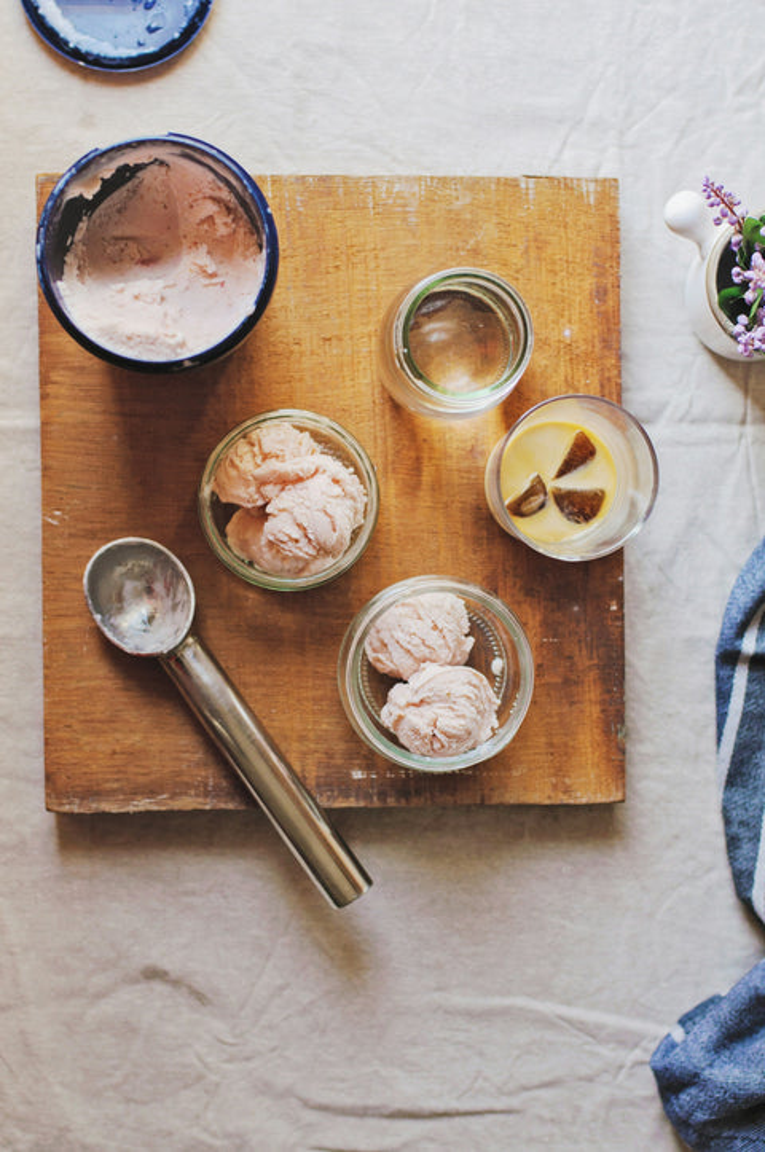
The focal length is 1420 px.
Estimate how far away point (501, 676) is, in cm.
62.7
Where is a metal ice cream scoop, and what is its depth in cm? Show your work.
Location: (163, 633)
Edges: (105, 547), (354, 897)
Size in pixels = sqrt((354 - 105)^2 + (897 - 547)^2) = 430 px
Real size: about 18.5 cm
Depth = focal length * real size / size in pixels = 1420 * 18.5 / 430 = 61.1 cm
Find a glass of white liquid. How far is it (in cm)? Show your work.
Location: (572, 477)
Edges: (490, 507), (654, 450)
Size in pixels = sqrt((654 - 490)^2 + (507 - 450)^2) = 174 px
Real size: about 7.6 cm
Depth = focal length * real size / size in pixels = 1420 * 7.6 / 174 = 62.0 cm
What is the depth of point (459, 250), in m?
0.63
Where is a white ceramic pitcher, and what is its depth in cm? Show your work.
Location: (703, 271)
Edges: (687, 192), (729, 359)
Size in pixels = sqrt((729 - 687)^2 + (359 - 192)^2) = 172 px
Real size: about 7.8 cm
Depth = focal length * real size / size in pixels = 1420 * 7.8 / 172 = 64.4 cm
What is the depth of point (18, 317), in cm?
65.4
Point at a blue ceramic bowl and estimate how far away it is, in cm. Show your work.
Location: (102, 187)
Edges: (45, 206), (274, 273)
Size in pixels = sqrt((274 - 45)^2 + (273 - 206)^2) = 239 px
Real size: about 9.7 cm
Depth = focal length * real size / size in pixels = 1420 * 9.7 / 239 = 57.6 cm
